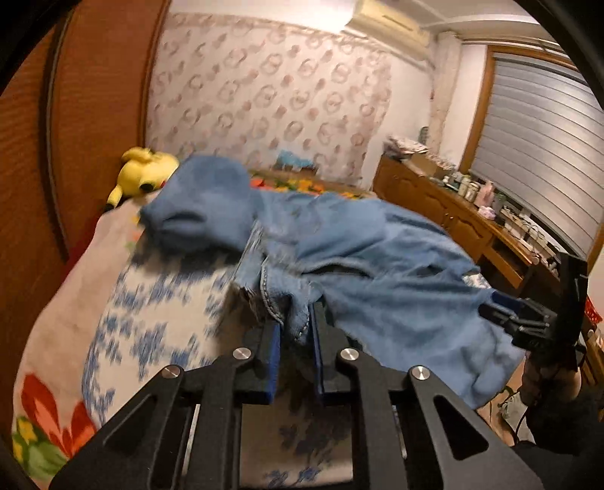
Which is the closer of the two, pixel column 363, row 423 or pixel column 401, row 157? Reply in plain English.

That's pixel column 363, row 423.

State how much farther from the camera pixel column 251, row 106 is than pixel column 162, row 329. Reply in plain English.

That's about 1.47 metres.

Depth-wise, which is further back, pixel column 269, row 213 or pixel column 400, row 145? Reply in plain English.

Looks like pixel column 400, row 145.

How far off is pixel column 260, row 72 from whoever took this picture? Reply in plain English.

The depth is 1.48 metres.

